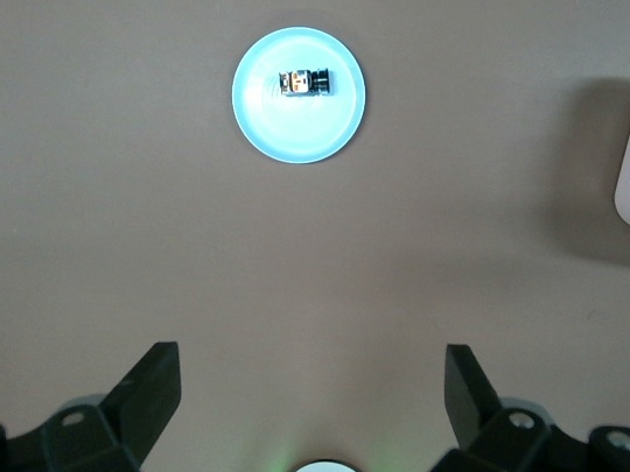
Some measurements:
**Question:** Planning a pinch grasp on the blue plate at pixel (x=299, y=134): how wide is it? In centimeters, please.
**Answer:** Roughly 18.6cm

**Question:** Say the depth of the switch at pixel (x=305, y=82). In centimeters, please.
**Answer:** Roughly 61.1cm

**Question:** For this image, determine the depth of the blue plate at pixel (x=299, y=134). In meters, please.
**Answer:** Roughly 0.645m

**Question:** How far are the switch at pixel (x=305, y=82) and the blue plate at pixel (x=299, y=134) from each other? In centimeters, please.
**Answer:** Roughly 7.5cm

